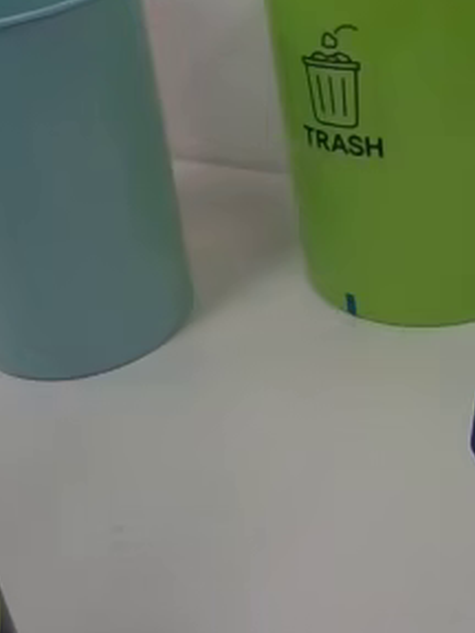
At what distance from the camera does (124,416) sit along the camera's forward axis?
19.34 inches

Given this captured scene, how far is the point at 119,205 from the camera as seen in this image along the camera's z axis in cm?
48.1

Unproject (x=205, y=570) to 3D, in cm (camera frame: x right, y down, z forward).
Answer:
(-1.5, 11.0, 40.0)

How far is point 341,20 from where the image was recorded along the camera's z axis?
1.392ft

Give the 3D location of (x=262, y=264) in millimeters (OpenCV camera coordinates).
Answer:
(17, -36, 603)

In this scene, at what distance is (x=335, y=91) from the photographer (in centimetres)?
45.1

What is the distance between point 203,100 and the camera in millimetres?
724

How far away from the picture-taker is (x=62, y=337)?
1.663 feet

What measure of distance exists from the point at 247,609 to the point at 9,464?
15.9 centimetres

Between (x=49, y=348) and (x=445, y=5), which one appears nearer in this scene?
(x=445, y=5)

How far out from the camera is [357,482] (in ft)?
1.417

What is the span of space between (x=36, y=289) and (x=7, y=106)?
4.43 inches

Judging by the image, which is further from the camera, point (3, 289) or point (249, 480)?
point (3, 289)

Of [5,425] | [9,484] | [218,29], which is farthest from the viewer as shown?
[218,29]

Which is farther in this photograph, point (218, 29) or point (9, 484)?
point (218, 29)

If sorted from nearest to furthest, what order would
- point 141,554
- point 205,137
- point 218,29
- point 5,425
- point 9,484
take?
point 141,554
point 9,484
point 5,425
point 218,29
point 205,137

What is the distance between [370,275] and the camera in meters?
0.513

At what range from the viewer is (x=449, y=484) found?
423 millimetres

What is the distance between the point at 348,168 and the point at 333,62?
62 millimetres

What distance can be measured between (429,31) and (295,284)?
205 millimetres

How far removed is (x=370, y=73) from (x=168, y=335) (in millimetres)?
204

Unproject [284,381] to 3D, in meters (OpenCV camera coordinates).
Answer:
(0.025, 0.035, 0.498)
